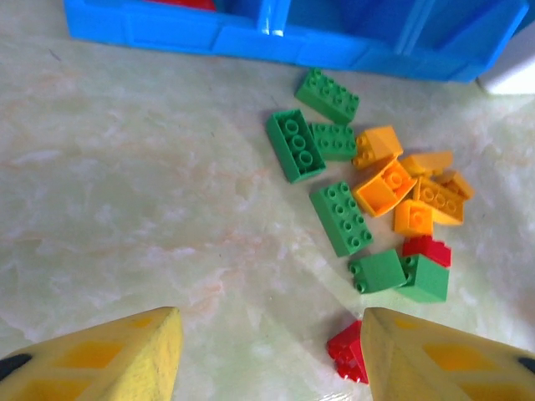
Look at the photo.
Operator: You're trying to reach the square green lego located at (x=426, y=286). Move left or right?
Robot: right
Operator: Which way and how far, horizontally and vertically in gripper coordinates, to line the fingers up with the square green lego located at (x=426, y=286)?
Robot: 0.138 m right and 0.137 m down
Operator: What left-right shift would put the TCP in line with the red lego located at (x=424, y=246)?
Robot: 0.145 m right
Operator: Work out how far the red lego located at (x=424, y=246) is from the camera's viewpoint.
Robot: 0.312 m
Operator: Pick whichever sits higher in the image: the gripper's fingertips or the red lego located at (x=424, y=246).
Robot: the red lego located at (x=424, y=246)
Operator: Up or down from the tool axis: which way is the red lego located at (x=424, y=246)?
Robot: down
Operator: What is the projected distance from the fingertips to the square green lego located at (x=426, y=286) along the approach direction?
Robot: 0.151 m
